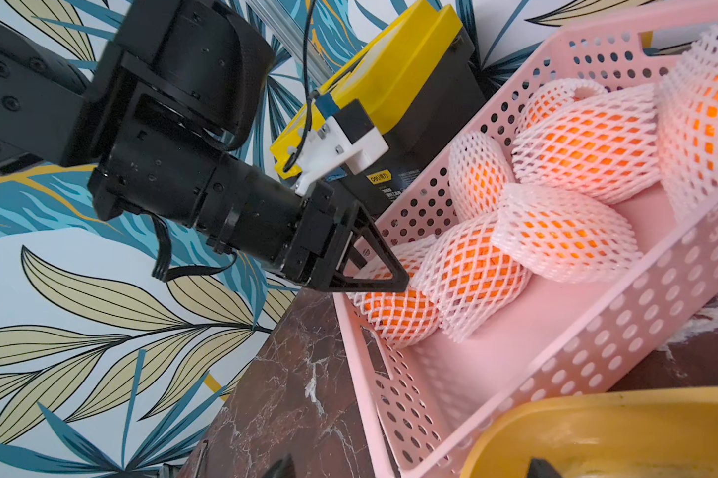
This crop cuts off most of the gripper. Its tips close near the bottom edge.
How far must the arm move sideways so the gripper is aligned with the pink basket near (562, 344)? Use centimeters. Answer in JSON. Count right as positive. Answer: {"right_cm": 7.3}
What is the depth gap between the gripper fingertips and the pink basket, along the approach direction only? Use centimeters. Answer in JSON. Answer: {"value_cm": 6.9}
